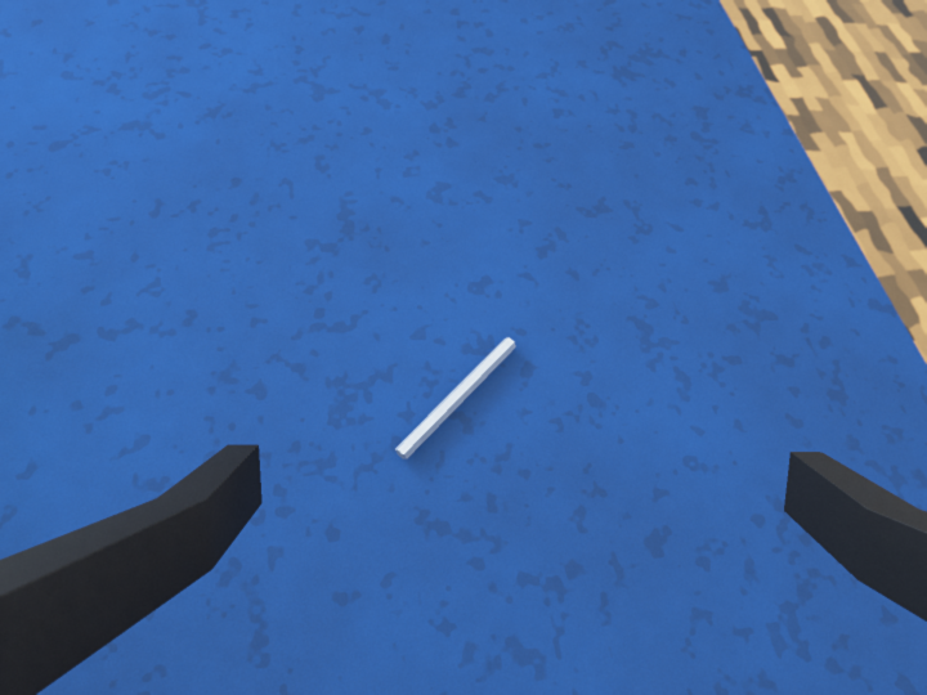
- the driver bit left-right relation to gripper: left
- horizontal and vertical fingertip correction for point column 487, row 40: 0.3 cm to the left and 14.5 cm up
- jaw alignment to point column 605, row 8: 6.5 cm to the right and 17.0 cm up
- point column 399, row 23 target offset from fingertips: 5.0 cm to the left, 15.4 cm up and 25.3 cm forward
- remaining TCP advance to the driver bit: 10.6 cm
